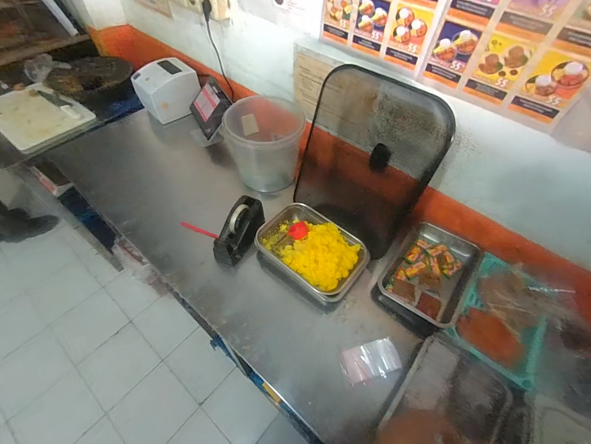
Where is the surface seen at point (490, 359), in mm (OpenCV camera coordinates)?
(446, 314, 634)

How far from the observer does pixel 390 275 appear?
80.8cm

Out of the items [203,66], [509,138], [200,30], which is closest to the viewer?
[509,138]

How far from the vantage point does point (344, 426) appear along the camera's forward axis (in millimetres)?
590

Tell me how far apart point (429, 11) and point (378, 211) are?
1.708ft

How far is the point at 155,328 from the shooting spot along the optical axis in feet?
4.69

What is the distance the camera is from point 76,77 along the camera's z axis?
123.1 centimetres

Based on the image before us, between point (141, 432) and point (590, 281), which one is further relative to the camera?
point (141, 432)

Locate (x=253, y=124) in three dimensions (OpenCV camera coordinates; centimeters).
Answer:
(-14.8, -34.2, 99.2)

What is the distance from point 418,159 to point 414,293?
1.218 feet

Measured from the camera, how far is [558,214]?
0.65 metres

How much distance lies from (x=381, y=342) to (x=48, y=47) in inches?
70.36

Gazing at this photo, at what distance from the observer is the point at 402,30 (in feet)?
2.04

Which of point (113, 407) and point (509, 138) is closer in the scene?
point (509, 138)

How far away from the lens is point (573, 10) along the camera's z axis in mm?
446

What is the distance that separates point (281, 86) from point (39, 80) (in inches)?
42.85

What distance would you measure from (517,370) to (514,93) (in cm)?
61.0

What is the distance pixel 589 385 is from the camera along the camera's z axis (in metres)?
0.62

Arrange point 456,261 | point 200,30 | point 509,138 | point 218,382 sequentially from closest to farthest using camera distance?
point 509,138 < point 456,261 < point 200,30 < point 218,382

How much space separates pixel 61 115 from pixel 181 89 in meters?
0.56

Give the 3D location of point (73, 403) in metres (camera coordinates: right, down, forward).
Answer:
(-0.975, 0.798, 1.224)

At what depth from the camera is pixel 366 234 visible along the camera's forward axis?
93.5 centimetres
